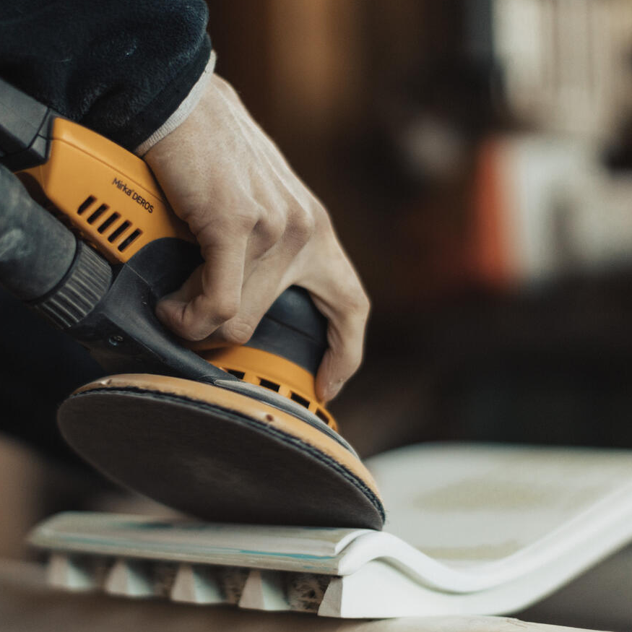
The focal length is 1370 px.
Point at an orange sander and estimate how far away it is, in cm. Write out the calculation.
Position in the image: (183, 392)
Endpoints: (53, 122), (316, 525)
Size in the image = sqrt((316 - 53)^2 + (525 - 122)^2) = 481 px
Actual size ≈ 21.5 cm
Distance = focal length * actual size / size in the image = 1370 * 21.5 / 481 = 61.2 cm
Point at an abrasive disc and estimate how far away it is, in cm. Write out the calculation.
Position in the image: (217, 454)
Endpoints: (60, 407), (381, 503)
Size in the image = sqrt((381 - 60)^2 + (503 - 407)^2) = 335 px
Actual size ≈ 14.8 cm
Distance = focal length * actual size / size in the image = 1370 * 14.8 / 335 = 60.5 cm
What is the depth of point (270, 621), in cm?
62.8
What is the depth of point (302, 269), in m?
0.667
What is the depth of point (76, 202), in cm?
59.1
